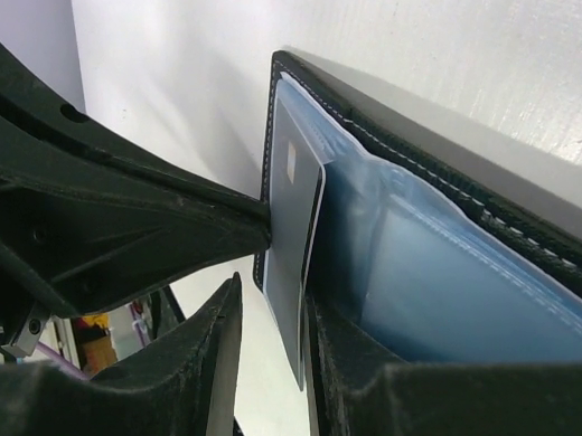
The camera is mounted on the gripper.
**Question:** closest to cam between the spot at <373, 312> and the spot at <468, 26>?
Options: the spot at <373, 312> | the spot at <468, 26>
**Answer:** the spot at <468, 26>

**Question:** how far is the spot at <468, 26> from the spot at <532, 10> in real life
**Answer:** 0.5 inches

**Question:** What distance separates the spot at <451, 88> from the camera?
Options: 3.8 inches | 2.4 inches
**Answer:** 3.8 inches

